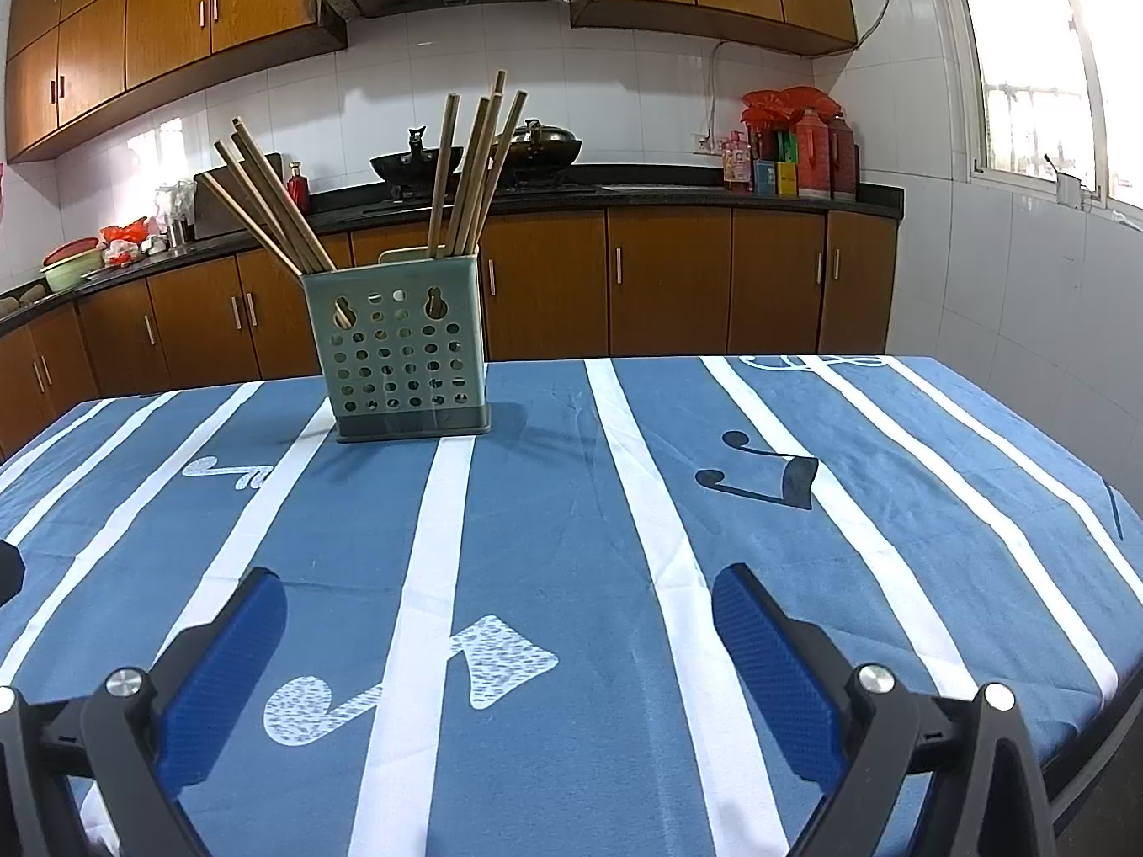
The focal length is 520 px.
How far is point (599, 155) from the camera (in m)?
1.834
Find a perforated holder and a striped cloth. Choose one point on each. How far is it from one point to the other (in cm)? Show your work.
Perforated holder: at (397, 330), depth ≈ 37.9 cm
Striped cloth: at (579, 786), depth ≈ 16.0 cm
Offset across the image ≈ 23.5 cm
Depth offset = 37.9 − 16.0 = 21.9 cm
Distance = √(offset across the image² + depth offset²) = √(23.5² + 21.9²) = 32.1 cm
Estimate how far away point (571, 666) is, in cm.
21.4
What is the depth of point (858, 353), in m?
1.639
